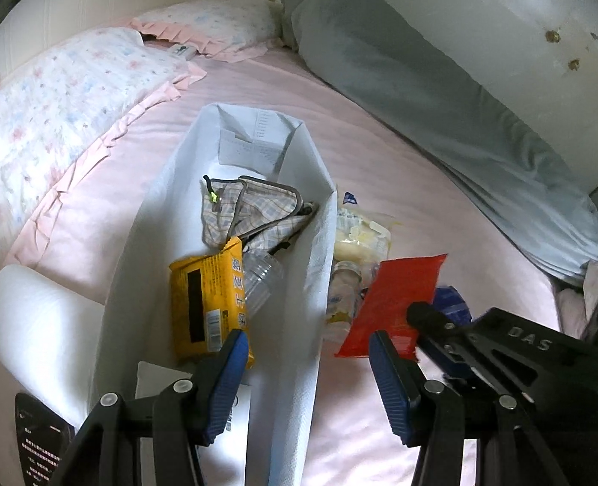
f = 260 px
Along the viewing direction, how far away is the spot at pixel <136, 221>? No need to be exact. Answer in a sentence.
It's roughly 14 cm from the lens.
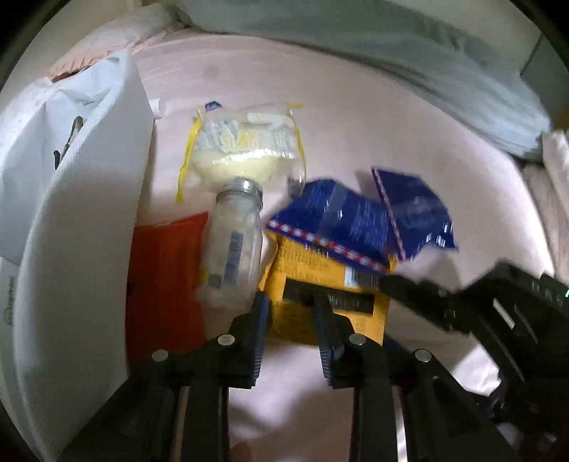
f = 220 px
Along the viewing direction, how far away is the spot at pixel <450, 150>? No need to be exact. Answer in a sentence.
It's roughly 24 cm from the lens.
